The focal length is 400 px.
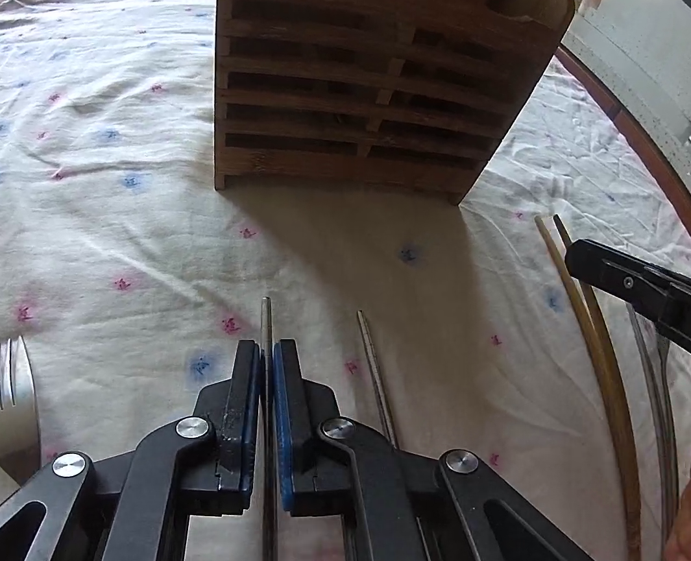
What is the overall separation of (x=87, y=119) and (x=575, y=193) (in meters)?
0.351

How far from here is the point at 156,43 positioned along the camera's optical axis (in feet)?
0.772

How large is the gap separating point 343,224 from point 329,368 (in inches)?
2.85

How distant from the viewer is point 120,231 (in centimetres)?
15.4

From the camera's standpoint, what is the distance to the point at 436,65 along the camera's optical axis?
5.67 inches

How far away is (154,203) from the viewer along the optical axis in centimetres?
16.6

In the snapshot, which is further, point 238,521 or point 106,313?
point 106,313

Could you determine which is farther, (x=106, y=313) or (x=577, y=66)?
(x=577, y=66)

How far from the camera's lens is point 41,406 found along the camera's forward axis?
0.108m

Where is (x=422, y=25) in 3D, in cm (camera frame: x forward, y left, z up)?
(12.7, -3.4, 9.3)

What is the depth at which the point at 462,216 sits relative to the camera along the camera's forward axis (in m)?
0.221

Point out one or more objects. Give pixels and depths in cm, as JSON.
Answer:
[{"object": "slatted wooden utensil holder", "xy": [372, 96], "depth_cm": 15.4}, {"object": "thin metal chopstick", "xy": [266, 327], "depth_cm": 15.3}, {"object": "flowery white desk cloth", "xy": [54, 187], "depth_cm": 15.3}]

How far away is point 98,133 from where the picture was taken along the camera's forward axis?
0.584 feet

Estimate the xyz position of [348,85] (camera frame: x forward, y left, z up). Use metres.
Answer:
(0.150, -0.004, 0.078)

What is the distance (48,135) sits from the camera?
0.550ft

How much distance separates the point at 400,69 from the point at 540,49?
0.226ft

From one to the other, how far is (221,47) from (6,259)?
0.424 feet

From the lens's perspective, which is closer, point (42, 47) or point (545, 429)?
point (545, 429)
